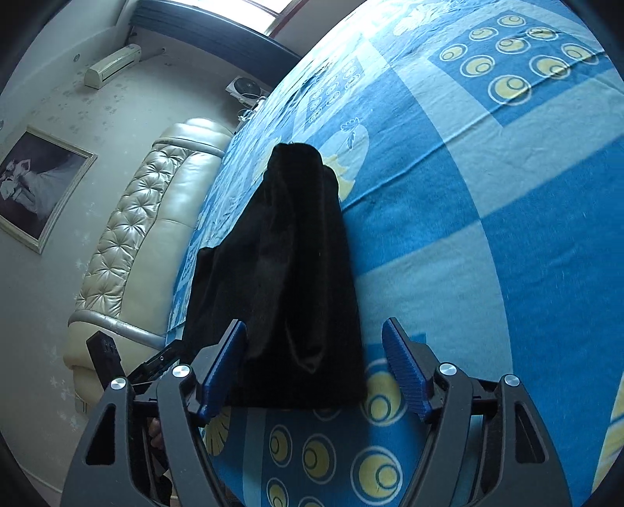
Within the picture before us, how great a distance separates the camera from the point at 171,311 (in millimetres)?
974

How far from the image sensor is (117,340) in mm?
752

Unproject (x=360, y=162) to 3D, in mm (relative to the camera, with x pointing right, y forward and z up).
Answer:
(40, 201, 88)

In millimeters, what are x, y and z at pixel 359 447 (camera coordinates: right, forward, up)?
(24, 99, -103)

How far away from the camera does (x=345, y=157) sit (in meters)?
0.225

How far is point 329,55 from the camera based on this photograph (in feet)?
1.673

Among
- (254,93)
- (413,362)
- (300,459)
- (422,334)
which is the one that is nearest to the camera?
(413,362)

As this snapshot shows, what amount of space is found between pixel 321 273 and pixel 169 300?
1140 millimetres

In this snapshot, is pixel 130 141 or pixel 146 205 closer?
pixel 146 205

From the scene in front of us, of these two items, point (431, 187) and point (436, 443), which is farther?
point (431, 187)

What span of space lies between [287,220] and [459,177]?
0.104 m

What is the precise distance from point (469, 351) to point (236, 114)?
2.643 metres

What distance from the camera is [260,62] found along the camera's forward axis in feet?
6.616

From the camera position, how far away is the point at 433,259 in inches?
4.44

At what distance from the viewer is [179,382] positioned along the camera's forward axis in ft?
0.212

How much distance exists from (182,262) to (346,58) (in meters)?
1.142

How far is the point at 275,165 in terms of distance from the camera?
0.139 metres

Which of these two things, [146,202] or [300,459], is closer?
[300,459]

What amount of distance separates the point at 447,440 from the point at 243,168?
0.798 m

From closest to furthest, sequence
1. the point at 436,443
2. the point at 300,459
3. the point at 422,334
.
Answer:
the point at 436,443, the point at 422,334, the point at 300,459

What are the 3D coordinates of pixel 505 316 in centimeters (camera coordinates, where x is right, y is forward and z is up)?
(7.8, 7.3, -2.3)

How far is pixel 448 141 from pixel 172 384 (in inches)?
7.66

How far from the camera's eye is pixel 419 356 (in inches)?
3.14
